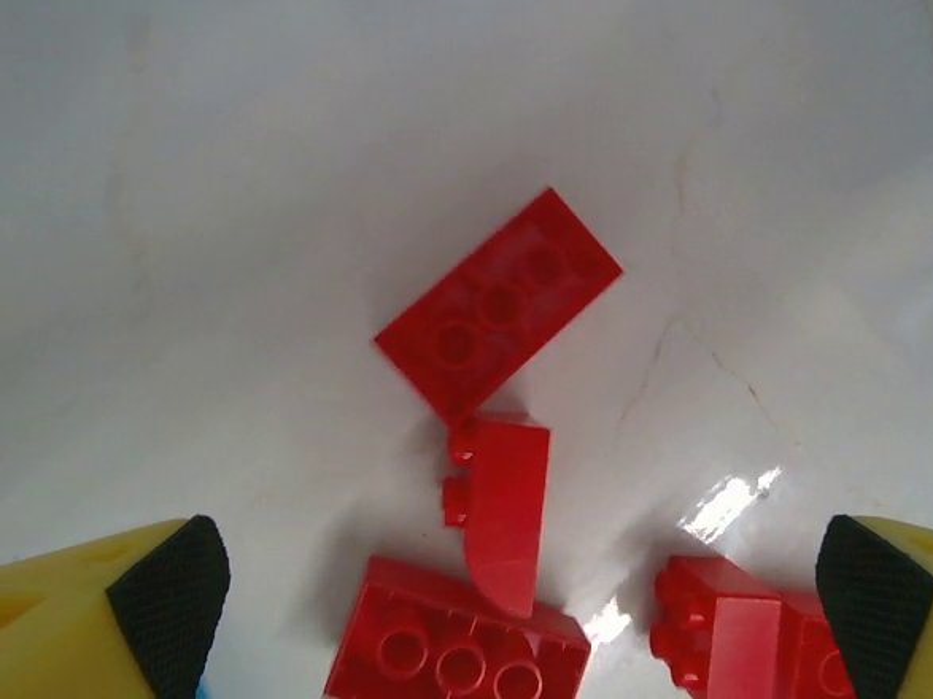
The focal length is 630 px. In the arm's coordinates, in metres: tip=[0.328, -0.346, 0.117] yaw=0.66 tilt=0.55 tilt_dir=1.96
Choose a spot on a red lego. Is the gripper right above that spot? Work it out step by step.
Red lego: pixel (482, 321)
Going straight down, the gripper lands at: (478, 478)
Error right in the picture ≈ 0.001 m
Error up in the picture ≈ 0.039 m
Picture right, in the arm's axes = (cos(yaw), sin(yaw)) = (cos(0.66), sin(0.66)) = (0.790, 0.613)
Picture up, in the arm's axes = (-sin(yaw), cos(yaw)) = (-0.613, 0.790)
Move = error right × picture right + error up × picture up = 0.001 × (0.790, 0.613) + 0.039 × (-0.613, 0.790) = (-0.023, 0.031) m
New position = tip + move = (0.328, -0.346) + (-0.023, 0.031) = (0.305, -0.315) m
Distance to move = √((-0.023)² + 0.031²) = 0.039 m
Lined up (within 0.02 m)? 0.039 ≥ 0.02, so no
